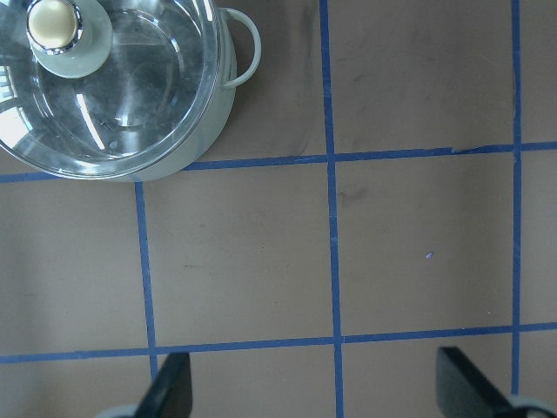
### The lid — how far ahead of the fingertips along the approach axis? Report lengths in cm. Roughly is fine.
30 cm.

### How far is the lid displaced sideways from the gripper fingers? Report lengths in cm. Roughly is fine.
20 cm left.

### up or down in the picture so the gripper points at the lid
Up.

